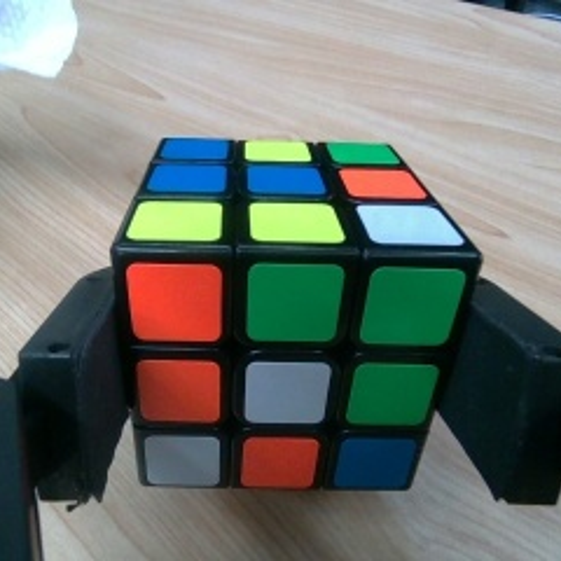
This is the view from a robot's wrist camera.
Prompt: distance from camera to the scrambled puzzle cube in m? Number only.
Response: 0.073

Prompt: Would a ruler show the scrambled puzzle cube as wider than 0.082 m?
Response: No

